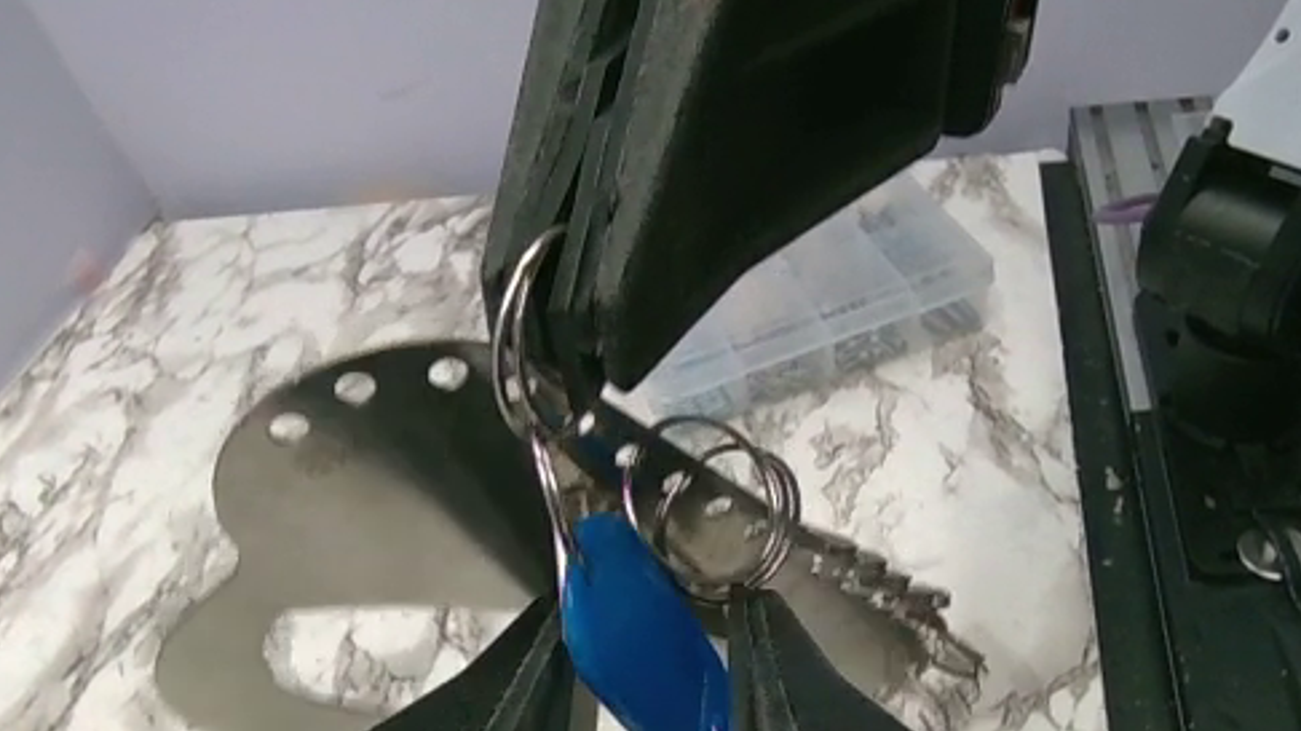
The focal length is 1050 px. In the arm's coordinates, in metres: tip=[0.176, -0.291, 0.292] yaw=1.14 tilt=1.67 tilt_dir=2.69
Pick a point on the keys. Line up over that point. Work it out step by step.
Keys: pixel (651, 665)
Where the gripper would land: (662, 614)
Offset right in the image ≈ 0.002 m
Offset up in the image ≈ -0.018 m
Image right, in the arm's axes = (cos(yaw), sin(yaw)) = (cos(1.14), sin(1.14)) = (0.418, 0.909)
Image up, in the arm's axes = (-sin(yaw), cos(yaw)) = (-0.909, 0.418)
Move = offset right * image right + offset up * image up = 0.002 * (0.418, 0.909) + (-0.018) * (-0.909, 0.418) = (0.017, -0.006) m
New position = tip + move = (0.176, -0.291) + (0.017, -0.006) = (0.193, -0.297) m
Distance to move = sqrt(0.017^2 + (-0.006)^2) = 0.018 m
Lined up already (within 0.02 m)? 0.018 < 0.02, so yes
